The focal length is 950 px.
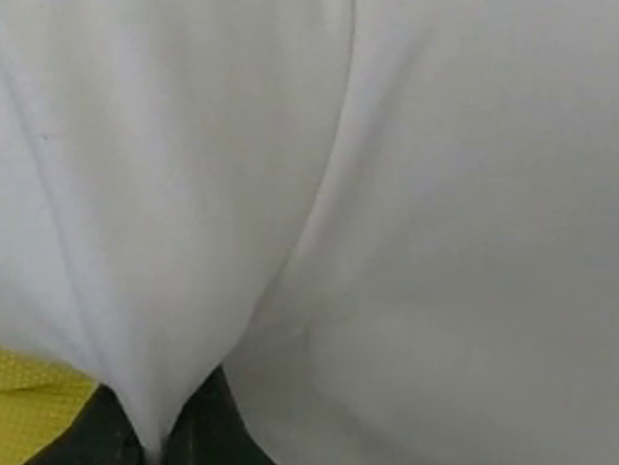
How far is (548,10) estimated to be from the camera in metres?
0.22

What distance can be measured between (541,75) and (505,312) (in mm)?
57

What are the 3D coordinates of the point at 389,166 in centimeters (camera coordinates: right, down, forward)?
(1.8, -1.5, 21.6)

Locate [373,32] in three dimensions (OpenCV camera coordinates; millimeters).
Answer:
(14, -45, 214)

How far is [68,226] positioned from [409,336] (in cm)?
12.0

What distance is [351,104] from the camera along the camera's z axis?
21.2cm

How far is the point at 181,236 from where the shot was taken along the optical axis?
0.13 metres

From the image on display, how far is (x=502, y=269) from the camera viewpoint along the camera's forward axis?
22.8 centimetres

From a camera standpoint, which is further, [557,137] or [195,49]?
[557,137]

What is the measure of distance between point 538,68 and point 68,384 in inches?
5.49

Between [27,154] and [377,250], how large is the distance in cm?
10.8

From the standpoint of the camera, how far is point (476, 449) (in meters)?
0.24

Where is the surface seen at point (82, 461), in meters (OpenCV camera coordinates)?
(-0.023, 0.023, 0.091)

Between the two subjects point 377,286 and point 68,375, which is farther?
point 377,286

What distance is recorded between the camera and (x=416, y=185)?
220mm

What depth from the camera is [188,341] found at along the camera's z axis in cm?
12.8

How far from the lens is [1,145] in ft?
0.42

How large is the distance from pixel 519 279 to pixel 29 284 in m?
0.14

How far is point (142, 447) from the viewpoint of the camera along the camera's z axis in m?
0.10

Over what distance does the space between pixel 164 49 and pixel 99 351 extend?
49 mm
